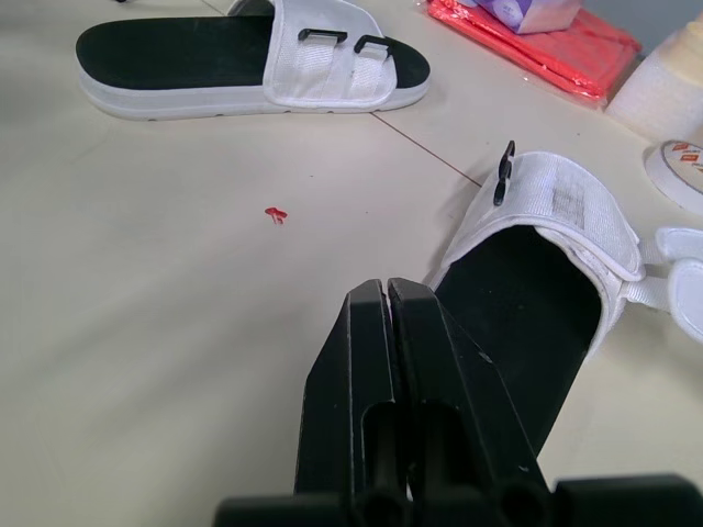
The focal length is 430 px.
Guess how far the spot at column 93, row 26 is from the lens. Answer in mm. Answer in a sentence.
I'd estimate 283 mm.

How far away from the viewer does the spot at column 662, row 48 sit? Answer in mm. Answer in a sentence.
That's 403 mm.

For the log: distance between the spot at column 427, row 371 and the spot at column 614, row 81? Answer in mm. Tell me briefly.
About 516 mm apart.

Looking at this photo, what's the depth of the spot at column 469, row 190? Answer in mm. Tell me briefly.
304 mm or so.

camera to the spot at column 614, row 81 longer than camera to the spot at column 427, row 371?
Yes

